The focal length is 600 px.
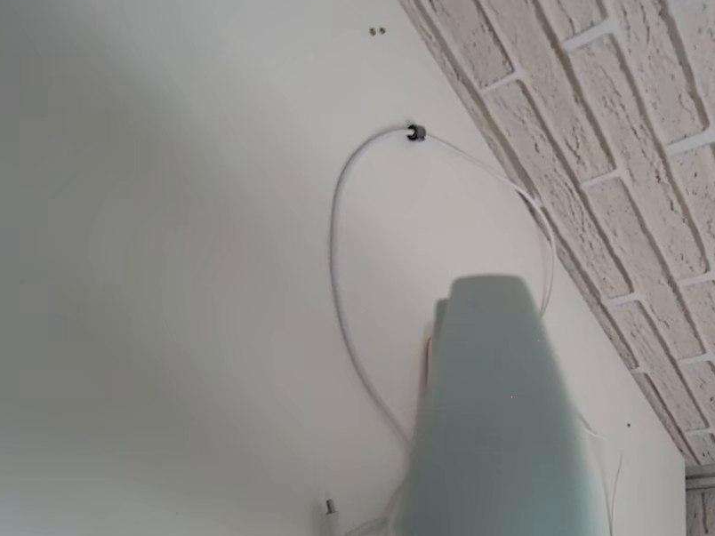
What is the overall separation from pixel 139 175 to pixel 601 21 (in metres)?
0.384

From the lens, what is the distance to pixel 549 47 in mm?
528

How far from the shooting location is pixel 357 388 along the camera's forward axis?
392 mm

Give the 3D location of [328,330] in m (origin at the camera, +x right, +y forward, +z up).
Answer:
(-0.015, 0.388, -0.038)

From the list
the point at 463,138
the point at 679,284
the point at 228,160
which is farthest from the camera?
the point at 679,284

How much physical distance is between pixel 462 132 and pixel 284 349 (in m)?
0.310

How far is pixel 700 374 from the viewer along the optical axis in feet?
2.363

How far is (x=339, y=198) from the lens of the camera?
0.427 m

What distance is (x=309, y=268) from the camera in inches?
15.42

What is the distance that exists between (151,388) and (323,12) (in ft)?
0.946

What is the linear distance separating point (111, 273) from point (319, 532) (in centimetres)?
16.7

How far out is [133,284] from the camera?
31.1 cm

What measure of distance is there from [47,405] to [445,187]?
350 millimetres

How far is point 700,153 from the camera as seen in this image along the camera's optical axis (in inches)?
20.99

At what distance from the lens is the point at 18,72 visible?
30.5 cm

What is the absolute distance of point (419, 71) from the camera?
0.547 metres

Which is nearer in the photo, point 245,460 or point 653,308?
point 245,460

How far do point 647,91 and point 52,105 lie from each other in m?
0.452

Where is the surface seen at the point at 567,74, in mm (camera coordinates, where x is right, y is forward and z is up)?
(193, 535, 166)

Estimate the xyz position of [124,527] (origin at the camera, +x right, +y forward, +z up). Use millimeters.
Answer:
(-96, 277, -105)

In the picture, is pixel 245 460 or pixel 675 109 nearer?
pixel 245 460

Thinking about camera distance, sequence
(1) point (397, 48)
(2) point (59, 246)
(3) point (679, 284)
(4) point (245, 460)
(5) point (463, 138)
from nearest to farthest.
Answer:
(2) point (59, 246) < (4) point (245, 460) < (1) point (397, 48) < (5) point (463, 138) < (3) point (679, 284)

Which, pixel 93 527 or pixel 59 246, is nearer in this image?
pixel 93 527
